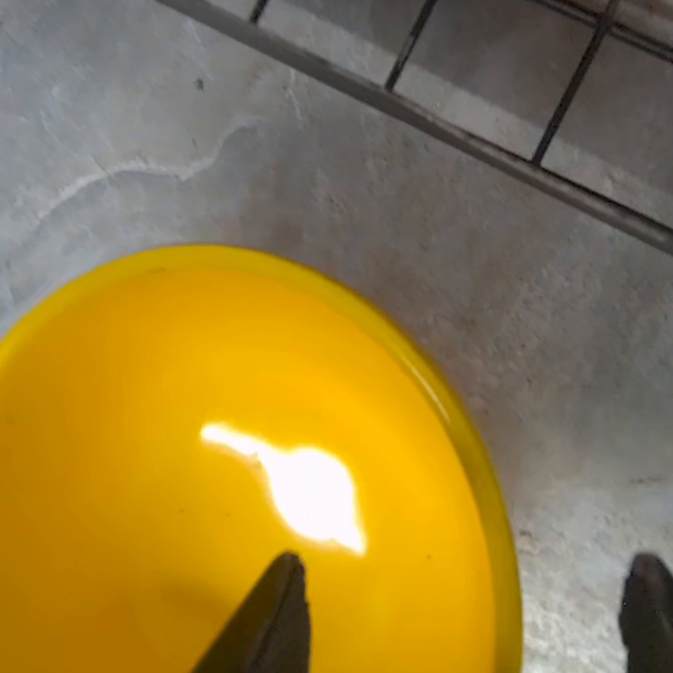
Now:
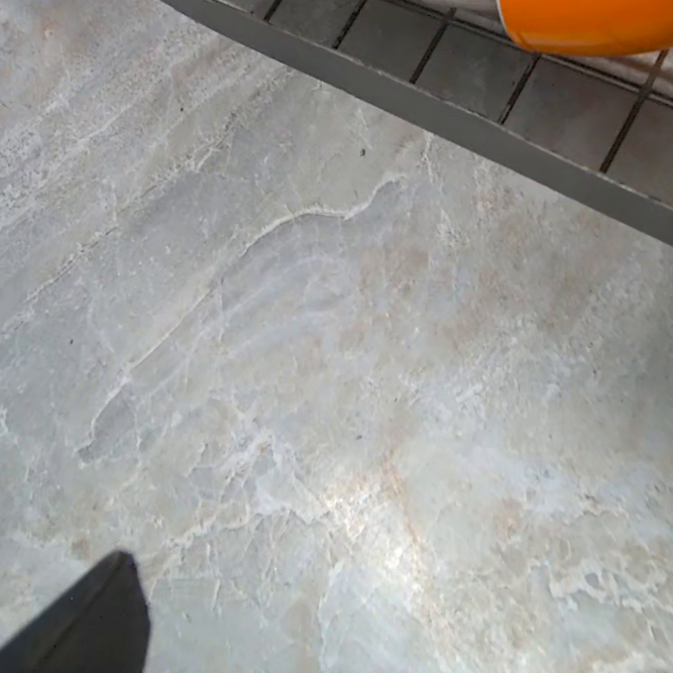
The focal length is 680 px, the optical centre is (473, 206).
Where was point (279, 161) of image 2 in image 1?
[75, 94]
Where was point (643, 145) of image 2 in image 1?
[592, 89]
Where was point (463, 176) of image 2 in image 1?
[344, 121]
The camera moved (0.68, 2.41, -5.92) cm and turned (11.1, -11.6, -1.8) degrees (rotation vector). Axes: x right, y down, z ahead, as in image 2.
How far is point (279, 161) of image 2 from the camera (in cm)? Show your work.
Match in image 1: (75, 94)
Lens distortion: small, but non-square pixels can throw off triangulation
Depth ≈ 27.4 cm
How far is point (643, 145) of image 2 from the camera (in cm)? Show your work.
Match in image 1: (592, 89)
Lens distortion: small, but non-square pixels can throw off triangulation
Depth ≈ 21.9 cm
